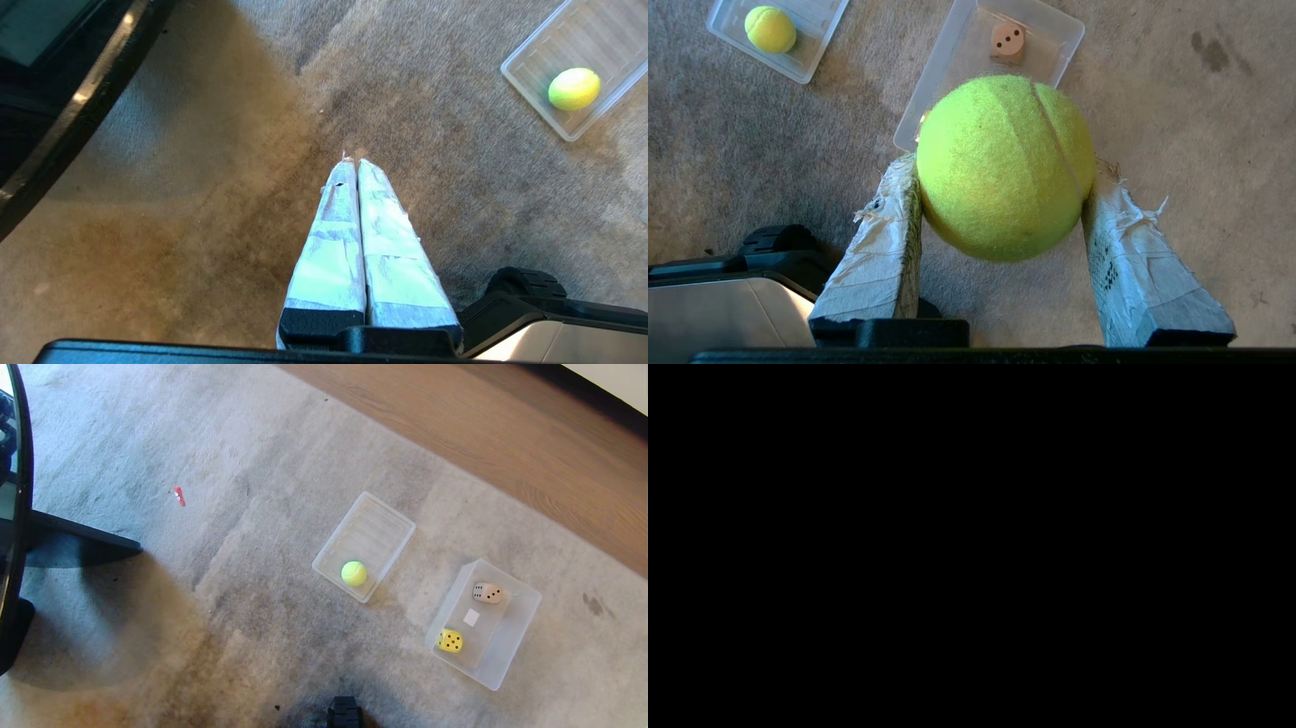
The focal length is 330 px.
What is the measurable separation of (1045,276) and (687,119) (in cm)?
67.1

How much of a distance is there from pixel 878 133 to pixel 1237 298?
690mm

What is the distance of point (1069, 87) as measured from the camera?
1.691 feet

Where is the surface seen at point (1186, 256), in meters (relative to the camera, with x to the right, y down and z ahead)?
(0.372, 0.123, 0.555)

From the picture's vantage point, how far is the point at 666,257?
22.96 inches

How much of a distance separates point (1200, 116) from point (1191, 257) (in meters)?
0.241

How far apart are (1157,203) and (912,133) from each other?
42.5 centimetres

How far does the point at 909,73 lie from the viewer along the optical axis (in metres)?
0.523

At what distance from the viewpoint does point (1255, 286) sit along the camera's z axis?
560 millimetres

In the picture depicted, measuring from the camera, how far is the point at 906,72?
523mm

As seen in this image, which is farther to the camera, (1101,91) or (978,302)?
(978,302)

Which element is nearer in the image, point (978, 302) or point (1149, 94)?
point (1149, 94)

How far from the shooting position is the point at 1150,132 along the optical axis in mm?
523

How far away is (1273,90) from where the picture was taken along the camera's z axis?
1.678ft

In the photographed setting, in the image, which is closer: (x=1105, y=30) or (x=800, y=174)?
(x=1105, y=30)

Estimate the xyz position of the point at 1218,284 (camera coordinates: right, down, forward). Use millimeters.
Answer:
(436, 174, 561)

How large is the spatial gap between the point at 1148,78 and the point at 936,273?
479mm

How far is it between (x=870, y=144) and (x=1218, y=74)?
22.71 inches

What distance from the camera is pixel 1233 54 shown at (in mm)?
503

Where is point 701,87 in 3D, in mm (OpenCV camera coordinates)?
(-455, -166, 538)

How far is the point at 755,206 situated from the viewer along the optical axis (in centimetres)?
56.4
